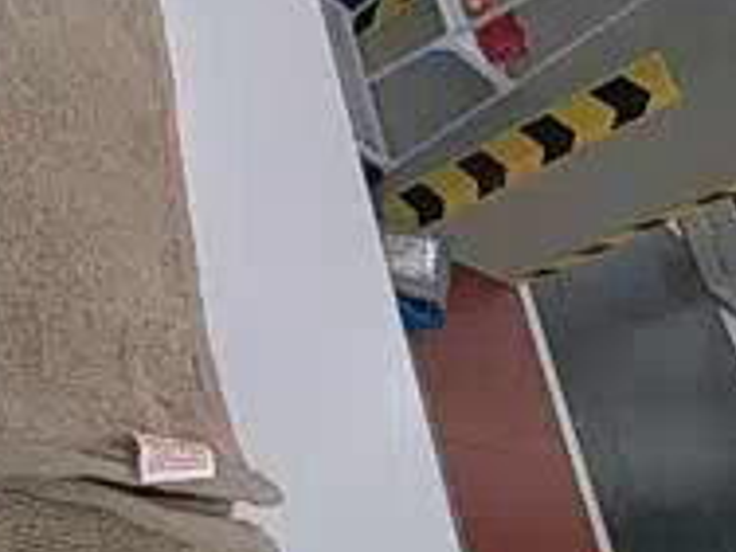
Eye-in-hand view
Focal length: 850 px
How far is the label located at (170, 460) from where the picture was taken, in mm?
245 mm
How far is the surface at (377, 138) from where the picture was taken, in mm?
2374 mm
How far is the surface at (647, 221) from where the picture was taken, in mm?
2710 mm
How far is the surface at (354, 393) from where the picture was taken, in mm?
375 mm
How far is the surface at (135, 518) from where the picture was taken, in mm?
229 mm
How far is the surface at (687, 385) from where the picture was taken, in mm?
4683 mm
